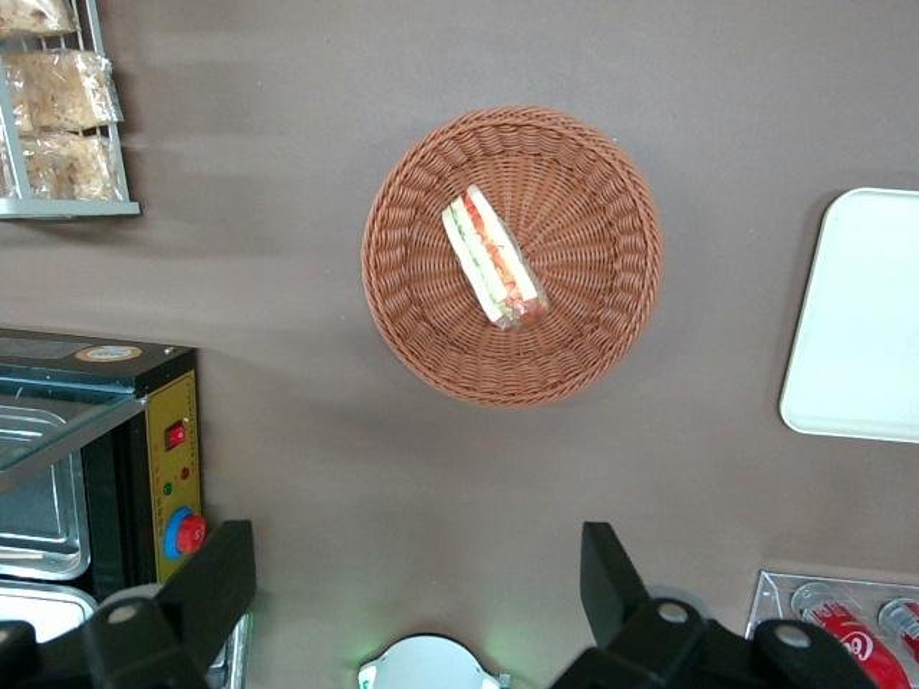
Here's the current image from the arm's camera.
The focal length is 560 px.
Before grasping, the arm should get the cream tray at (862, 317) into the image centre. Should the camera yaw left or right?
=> right
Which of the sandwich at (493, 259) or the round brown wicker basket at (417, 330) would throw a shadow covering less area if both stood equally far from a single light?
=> the sandwich
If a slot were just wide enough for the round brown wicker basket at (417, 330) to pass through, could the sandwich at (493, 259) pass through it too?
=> yes
